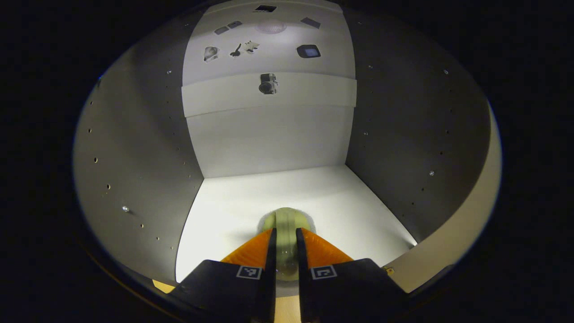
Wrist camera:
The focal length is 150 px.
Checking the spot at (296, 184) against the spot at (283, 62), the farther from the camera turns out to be the spot at (296, 184).
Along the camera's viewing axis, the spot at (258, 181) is 31.4 cm out.
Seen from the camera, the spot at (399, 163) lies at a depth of 18.2 cm.
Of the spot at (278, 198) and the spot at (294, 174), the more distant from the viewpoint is the spot at (294, 174).
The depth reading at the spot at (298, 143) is 31.6 cm.
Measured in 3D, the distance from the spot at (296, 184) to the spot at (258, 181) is 8.6 cm.
